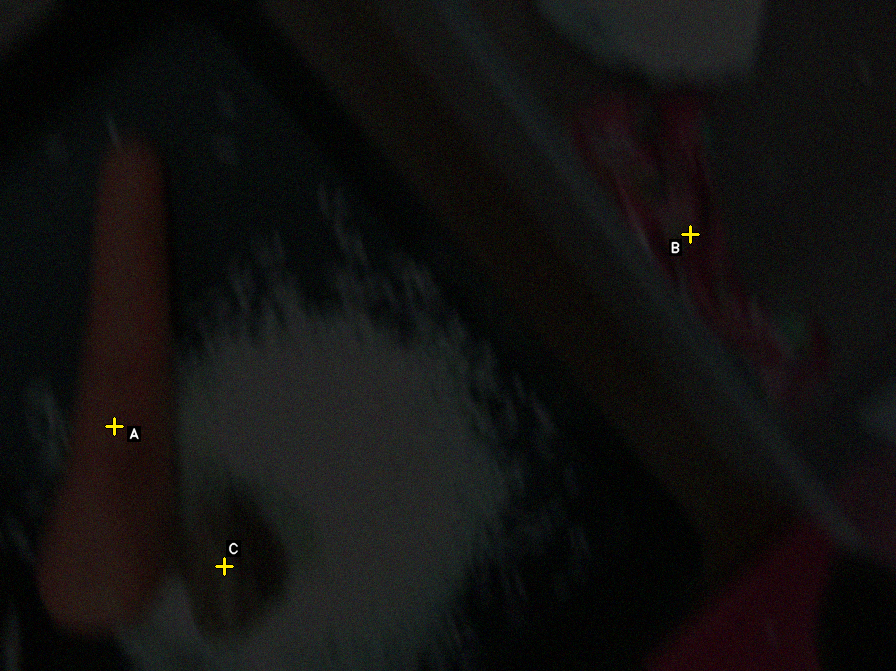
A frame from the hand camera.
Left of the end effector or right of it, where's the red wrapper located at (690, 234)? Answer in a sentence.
With respect to the fingers, the red wrapper located at (690, 234) is located on the right.
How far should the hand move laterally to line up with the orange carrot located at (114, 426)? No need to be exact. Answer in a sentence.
Seen from the wrist camera, the orange carrot located at (114, 426) is offset from the fingertips by 0.09 meters left.
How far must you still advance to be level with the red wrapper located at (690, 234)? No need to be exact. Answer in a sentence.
To be level with the red wrapper located at (690, 234), the gripper must still advance 0.21 meters.
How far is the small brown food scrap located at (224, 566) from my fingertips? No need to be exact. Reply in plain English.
Distance from the fingertips to the small brown food scrap located at (224, 566): 0.18 meters.
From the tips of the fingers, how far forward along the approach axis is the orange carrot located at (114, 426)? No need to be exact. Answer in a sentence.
Ignoring sideways offset, the orange carrot located at (114, 426) is ahead of the fingertips along the gripper's axis by 0.13 meters.
